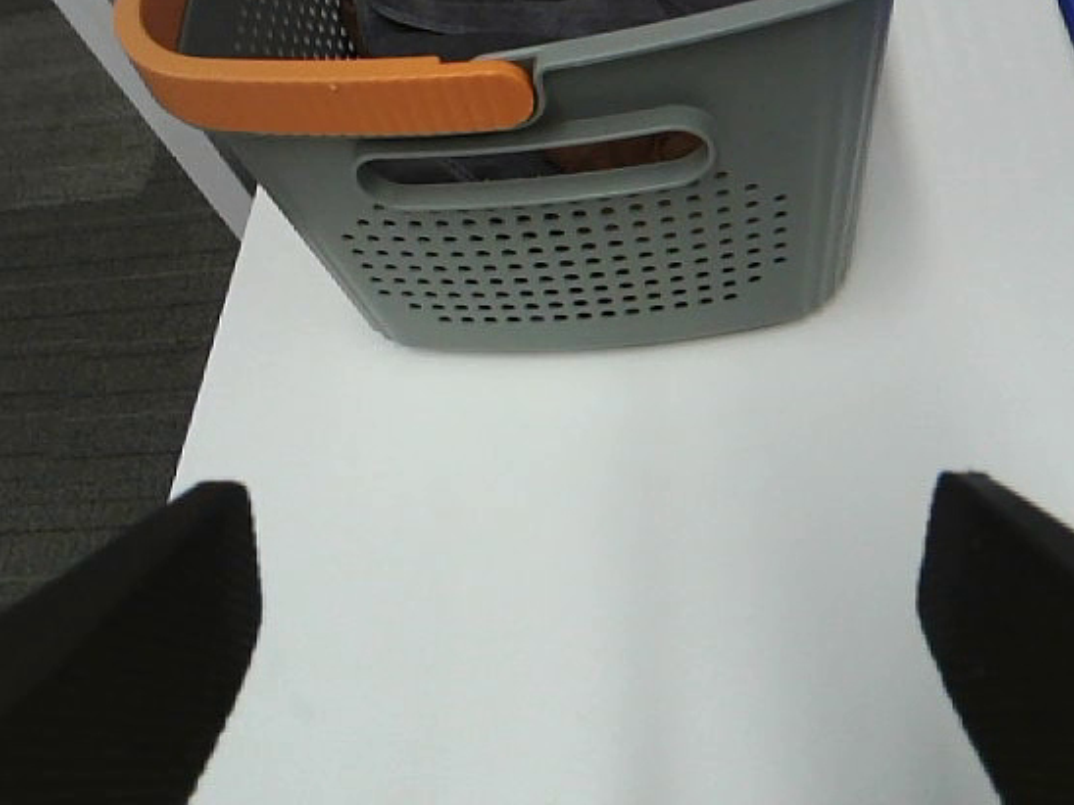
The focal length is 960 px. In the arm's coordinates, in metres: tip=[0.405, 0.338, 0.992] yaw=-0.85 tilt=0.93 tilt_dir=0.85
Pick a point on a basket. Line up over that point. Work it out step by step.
Basket: pixel (730, 237)
Where the gripper would land: (696, 774)
Offset right in the image ≈ 0.026 m
Offset up in the image ≈ 0.174 m
Image right, in the arm's axes = (cos(yaw), sin(yaw)) = (cos(-0.85), sin(-0.85)) = (0.660, -0.751)
Image up, in the arm's axes = (-sin(yaw), cos(yaw)) = (0.751, 0.660)
Move = offset right · image right + offset up · image up = 0.026 · (0.660, -0.751) + 0.174 · (0.751, 0.660) = (0.148, 0.095) m
Goal = tip + move = (0.405, 0.338) + (0.148, 0.095) = (0.553, 0.433) m
Distance to move = √(0.148² + 0.095²) = 0.176 m
Lined up before the move (within 0.02 m)? 0.176 ≥ 0.02, so no
